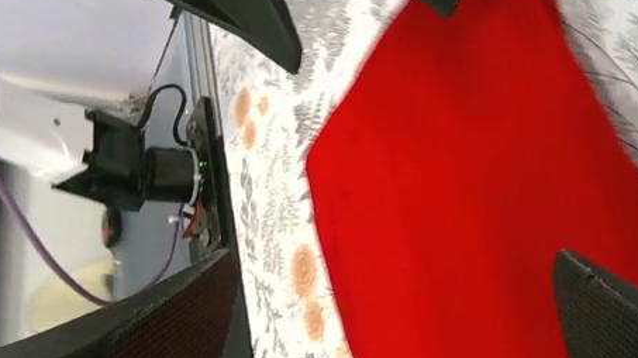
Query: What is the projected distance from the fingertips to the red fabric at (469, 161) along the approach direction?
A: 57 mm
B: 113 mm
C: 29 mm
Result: B: 113 mm
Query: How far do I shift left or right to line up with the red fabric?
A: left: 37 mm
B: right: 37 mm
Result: B: right: 37 mm
